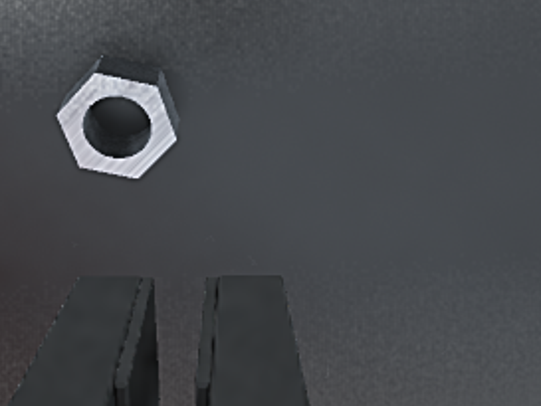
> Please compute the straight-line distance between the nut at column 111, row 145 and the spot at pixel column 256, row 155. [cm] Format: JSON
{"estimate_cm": 3.9}
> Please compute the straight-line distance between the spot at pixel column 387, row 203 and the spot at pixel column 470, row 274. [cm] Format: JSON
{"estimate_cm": 3.7}
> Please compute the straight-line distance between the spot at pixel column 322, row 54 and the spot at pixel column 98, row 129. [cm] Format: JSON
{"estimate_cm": 6.1}
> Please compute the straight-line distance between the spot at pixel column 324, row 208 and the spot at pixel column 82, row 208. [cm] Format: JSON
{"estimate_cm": 6.8}
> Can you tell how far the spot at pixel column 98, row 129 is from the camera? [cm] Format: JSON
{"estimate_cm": 18.8}
